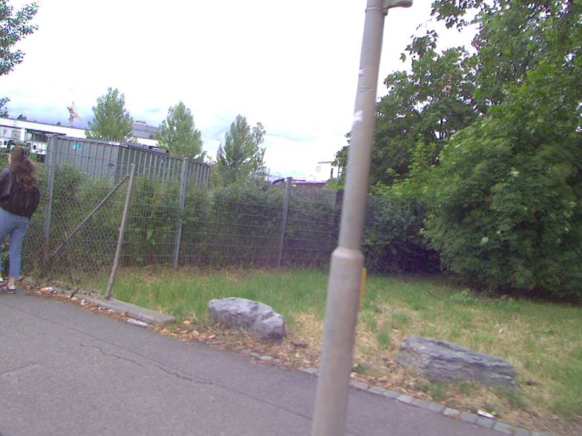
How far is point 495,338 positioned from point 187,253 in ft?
17.6

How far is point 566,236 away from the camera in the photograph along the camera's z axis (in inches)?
419

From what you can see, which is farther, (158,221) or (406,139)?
(406,139)

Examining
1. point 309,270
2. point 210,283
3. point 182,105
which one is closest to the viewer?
point 210,283

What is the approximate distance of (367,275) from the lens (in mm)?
2460

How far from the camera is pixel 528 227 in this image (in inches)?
424

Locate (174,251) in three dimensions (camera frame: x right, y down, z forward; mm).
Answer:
(-2034, 566, 8747)

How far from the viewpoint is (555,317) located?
8844 millimetres

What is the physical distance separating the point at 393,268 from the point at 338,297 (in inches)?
211

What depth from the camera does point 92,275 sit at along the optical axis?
24.9 feet

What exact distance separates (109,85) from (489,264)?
4631 cm

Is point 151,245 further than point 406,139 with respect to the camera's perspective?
No

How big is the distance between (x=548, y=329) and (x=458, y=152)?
5084mm

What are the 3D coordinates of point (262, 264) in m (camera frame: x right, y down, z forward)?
(-0.58, 0.90, 10.19)

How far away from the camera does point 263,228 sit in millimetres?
10347

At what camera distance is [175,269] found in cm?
866

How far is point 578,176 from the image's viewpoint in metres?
11.2

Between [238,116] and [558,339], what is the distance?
174ft

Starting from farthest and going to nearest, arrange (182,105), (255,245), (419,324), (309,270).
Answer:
(182,105), (309,270), (255,245), (419,324)

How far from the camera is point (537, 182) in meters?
10.3

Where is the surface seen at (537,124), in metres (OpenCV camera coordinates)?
(5.17, -1.90, 10.62)

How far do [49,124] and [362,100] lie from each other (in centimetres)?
6424

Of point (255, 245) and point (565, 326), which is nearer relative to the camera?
point (565, 326)
